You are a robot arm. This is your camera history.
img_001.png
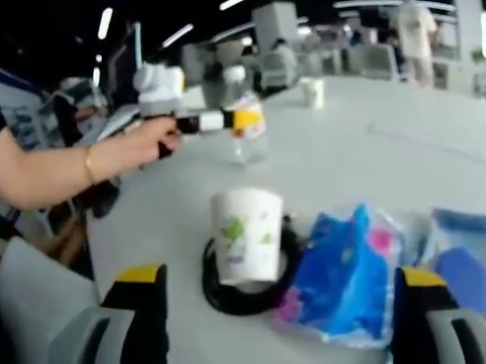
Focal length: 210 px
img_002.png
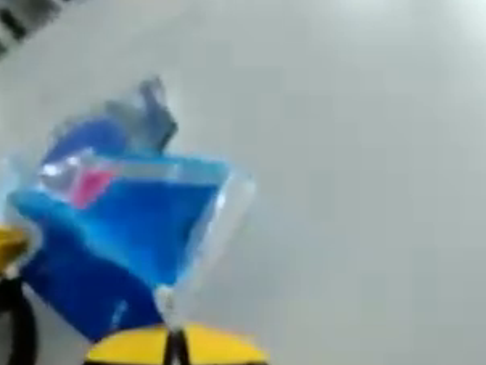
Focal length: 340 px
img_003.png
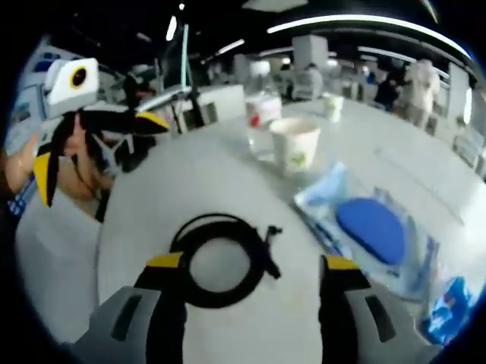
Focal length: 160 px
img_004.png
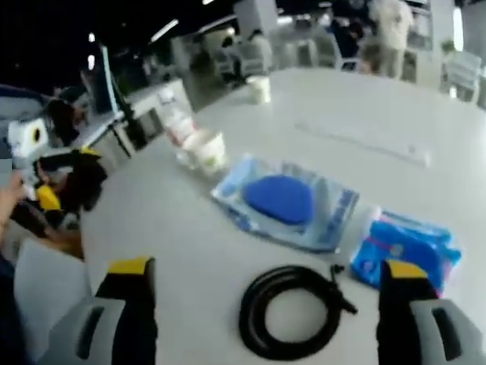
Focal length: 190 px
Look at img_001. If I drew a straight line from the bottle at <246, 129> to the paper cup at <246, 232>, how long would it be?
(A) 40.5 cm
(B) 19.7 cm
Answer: (B)
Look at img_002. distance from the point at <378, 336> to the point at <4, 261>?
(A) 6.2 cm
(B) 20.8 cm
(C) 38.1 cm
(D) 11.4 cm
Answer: (B)
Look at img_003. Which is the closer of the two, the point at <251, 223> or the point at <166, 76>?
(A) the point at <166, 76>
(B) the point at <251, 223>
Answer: (B)
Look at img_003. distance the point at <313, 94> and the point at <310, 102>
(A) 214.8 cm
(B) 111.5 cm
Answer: (A)
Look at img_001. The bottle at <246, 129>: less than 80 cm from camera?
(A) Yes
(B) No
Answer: (A)
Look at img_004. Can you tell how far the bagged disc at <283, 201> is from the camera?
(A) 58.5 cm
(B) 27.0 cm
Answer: (B)
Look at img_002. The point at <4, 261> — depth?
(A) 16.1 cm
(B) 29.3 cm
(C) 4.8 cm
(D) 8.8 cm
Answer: (A)
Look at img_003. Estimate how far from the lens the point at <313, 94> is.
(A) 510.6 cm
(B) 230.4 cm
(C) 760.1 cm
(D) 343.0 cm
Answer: (B)
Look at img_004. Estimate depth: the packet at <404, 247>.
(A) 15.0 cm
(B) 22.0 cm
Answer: (A)
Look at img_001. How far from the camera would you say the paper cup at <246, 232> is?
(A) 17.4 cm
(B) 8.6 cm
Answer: (A)
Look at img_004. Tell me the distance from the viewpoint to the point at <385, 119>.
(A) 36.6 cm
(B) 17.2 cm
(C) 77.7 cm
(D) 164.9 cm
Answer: (A)
